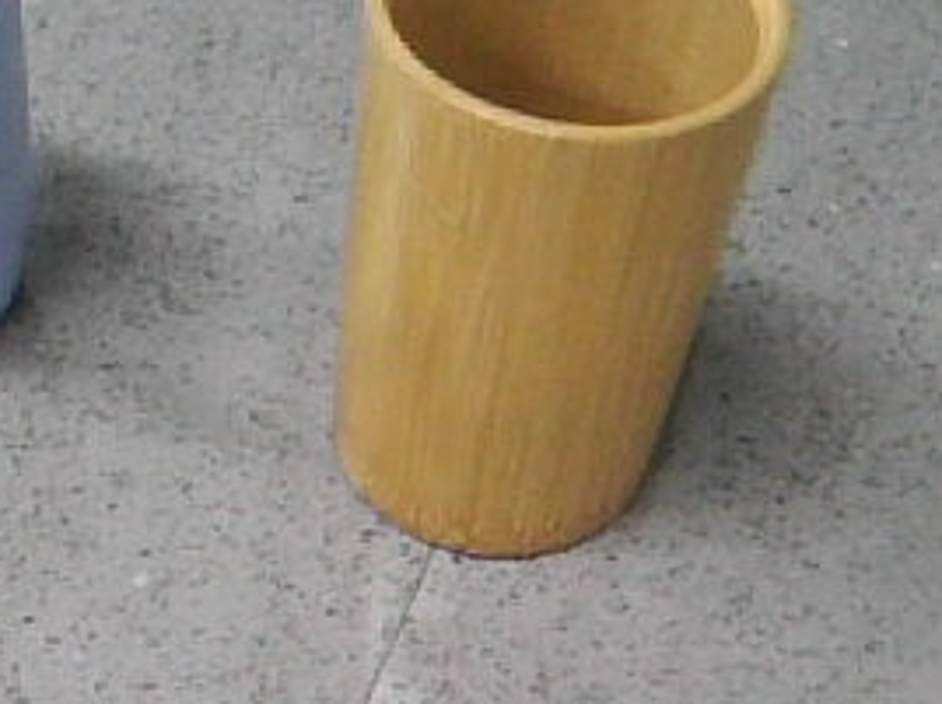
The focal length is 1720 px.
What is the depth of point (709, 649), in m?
0.40
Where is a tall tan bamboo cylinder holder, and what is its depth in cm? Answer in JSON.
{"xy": [576, 47], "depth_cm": 37.9}
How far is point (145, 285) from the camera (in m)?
0.47
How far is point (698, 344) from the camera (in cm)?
45.6
